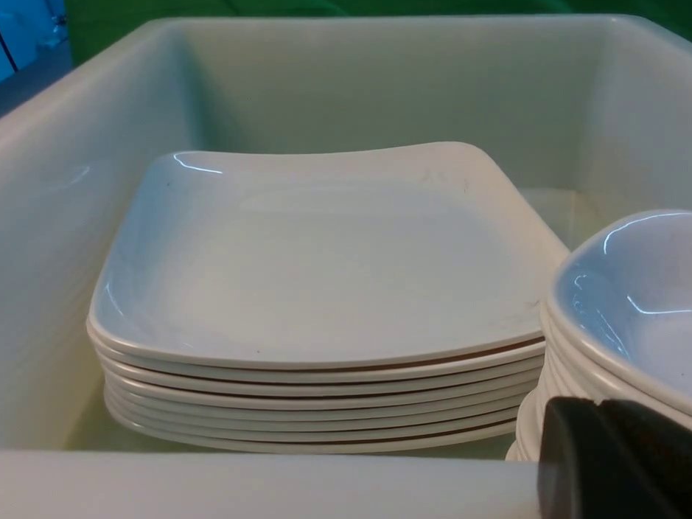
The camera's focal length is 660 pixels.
* **lens-to-white tub seen at (22, 290) distance (cm):** 31
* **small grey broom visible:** False
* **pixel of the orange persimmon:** Not in the image
